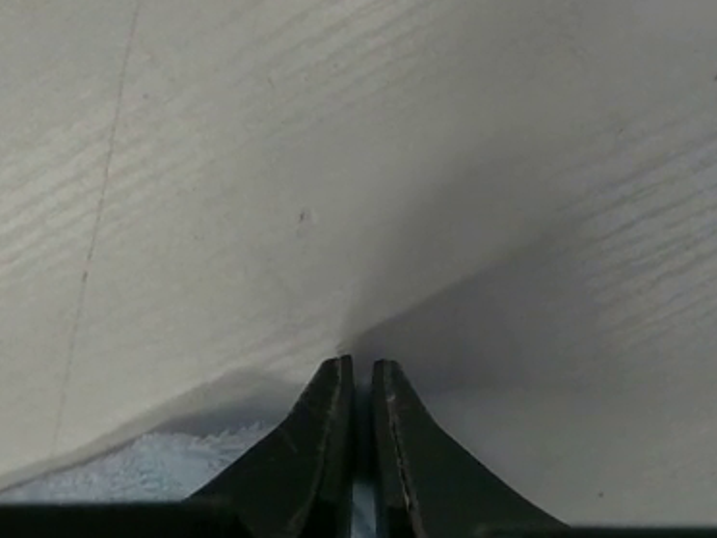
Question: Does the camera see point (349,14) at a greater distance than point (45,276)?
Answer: No.

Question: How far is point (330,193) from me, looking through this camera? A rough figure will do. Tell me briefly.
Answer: Approximately 6 in.

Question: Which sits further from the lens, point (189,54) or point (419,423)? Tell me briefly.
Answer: Point (189,54) is further.

